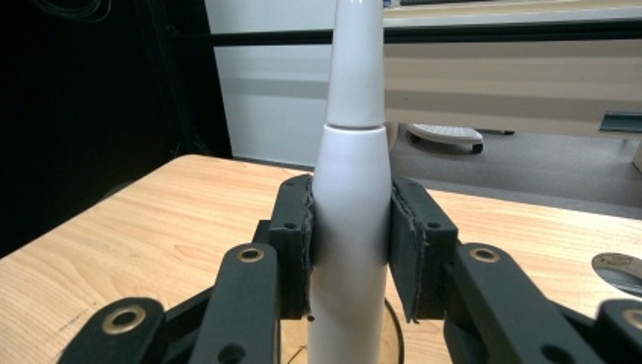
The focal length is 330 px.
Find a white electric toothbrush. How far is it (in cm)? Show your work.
Pixel: (349, 152)
Endpoints: (312, 181), (391, 183)
Span in the image = √((391 - 312)² + (183 - 181)²) = 79 px
Physical span ≈ 2.2 cm
Depth = focal length · physical span / span in the image = 330 · 2.2 / 79 = 9.2 cm
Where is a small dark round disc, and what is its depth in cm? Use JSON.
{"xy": [617, 270], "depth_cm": 26.5}
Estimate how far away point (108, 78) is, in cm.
113.3
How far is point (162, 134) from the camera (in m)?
1.343
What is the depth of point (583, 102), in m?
1.029
